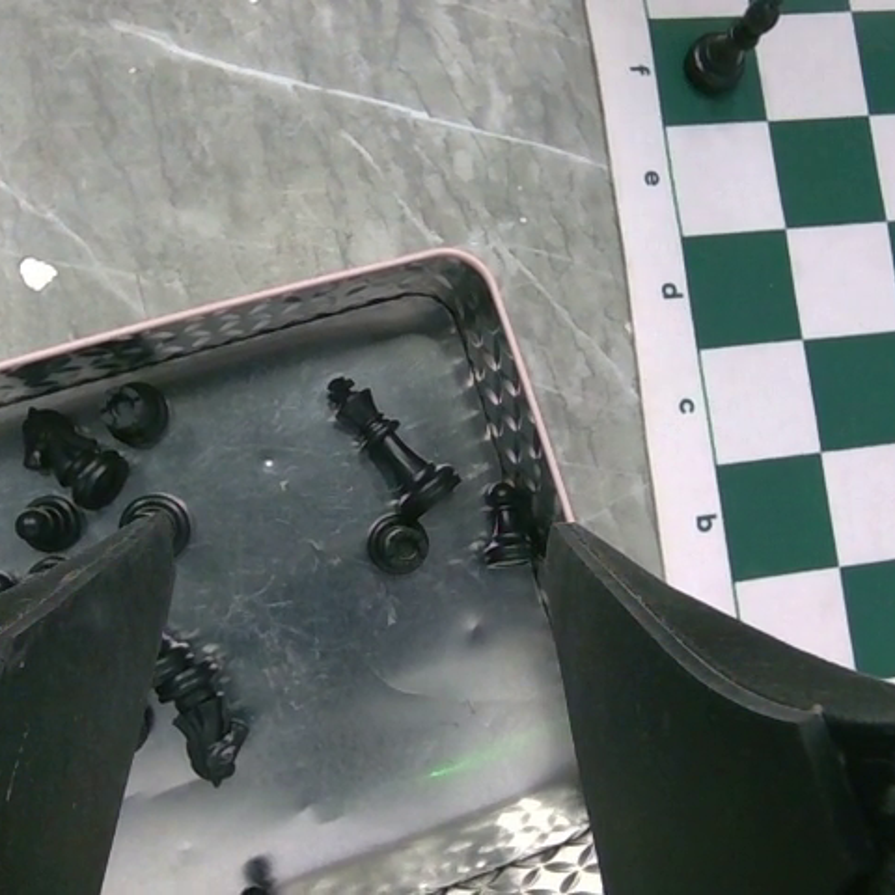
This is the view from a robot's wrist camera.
left shift needed to align gripper with the tray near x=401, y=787?
Answer: No
Estimate the distance from the fingertips to the board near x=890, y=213. Answer in millimeters.
Answer: ~234 mm
How far into the scene is the tray, counting from the camera (millimeters)?
Answer: ~235 mm
